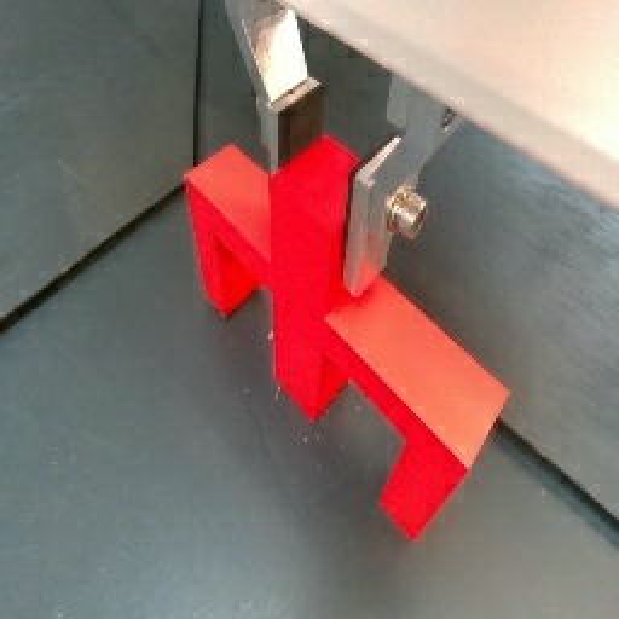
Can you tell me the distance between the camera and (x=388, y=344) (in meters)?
0.147

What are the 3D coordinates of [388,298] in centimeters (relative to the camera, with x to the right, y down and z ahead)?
(3.6, -0.4, 15.8)

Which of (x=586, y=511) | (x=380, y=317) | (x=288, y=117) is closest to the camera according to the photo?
(x=288, y=117)

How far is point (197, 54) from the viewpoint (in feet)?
0.967

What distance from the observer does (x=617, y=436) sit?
0.566 ft

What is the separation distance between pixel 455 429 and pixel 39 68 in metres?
0.280

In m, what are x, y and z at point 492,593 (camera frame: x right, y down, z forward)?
(0.083, 0.093, 0.165)

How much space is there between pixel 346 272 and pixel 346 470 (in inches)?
3.46

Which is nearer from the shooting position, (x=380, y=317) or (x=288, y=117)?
(x=288, y=117)

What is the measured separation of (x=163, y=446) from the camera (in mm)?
194

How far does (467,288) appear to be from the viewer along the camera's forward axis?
20.5cm

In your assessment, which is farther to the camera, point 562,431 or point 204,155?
point 204,155

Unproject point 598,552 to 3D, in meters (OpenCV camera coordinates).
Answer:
(0.137, 0.083, 0.173)

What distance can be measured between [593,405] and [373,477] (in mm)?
107

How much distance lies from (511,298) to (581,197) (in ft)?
0.154

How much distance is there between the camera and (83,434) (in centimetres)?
19.6

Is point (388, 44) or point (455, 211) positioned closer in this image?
point (388, 44)

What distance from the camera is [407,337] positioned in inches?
5.85

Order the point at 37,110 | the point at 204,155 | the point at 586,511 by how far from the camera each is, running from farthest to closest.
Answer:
the point at 204,155
the point at 37,110
the point at 586,511

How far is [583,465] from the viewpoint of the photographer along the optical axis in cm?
17.8

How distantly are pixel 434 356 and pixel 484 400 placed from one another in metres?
0.021

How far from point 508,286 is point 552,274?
2.0 centimetres

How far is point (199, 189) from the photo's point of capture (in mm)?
186
